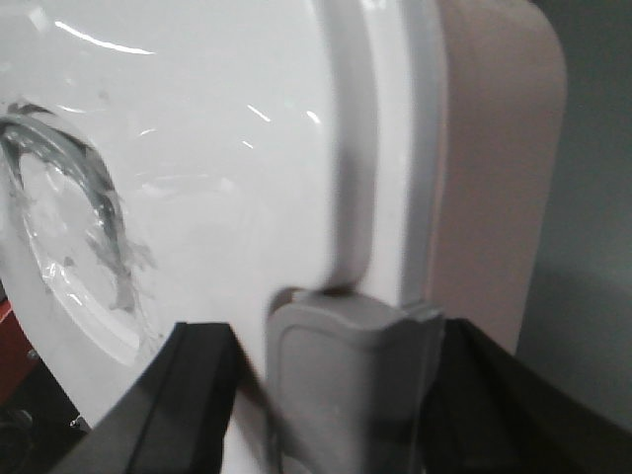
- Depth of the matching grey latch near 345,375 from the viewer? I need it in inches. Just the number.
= 3.3
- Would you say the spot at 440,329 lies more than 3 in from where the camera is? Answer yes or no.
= Yes
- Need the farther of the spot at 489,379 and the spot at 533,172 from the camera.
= spot at 533,172
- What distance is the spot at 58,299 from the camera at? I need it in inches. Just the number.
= 9.3
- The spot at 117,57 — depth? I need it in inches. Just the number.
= 4.6
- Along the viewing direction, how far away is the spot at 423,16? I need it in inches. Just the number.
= 3.0
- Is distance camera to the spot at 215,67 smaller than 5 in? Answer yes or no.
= Yes
